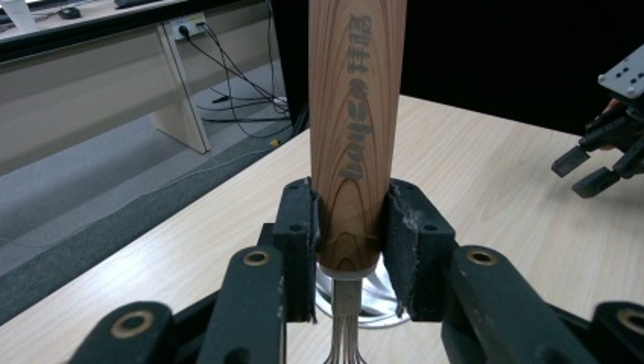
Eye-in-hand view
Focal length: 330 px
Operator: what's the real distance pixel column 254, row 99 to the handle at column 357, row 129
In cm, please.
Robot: 196.8 centimetres
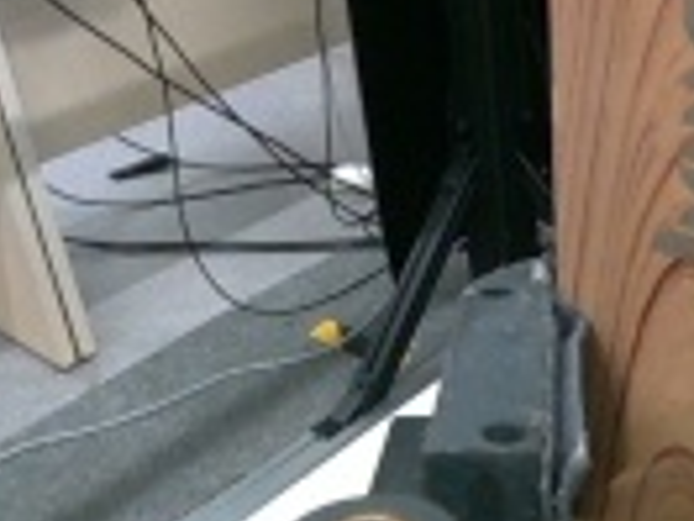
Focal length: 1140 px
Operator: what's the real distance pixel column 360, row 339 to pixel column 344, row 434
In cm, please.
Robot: 20.9 centimetres
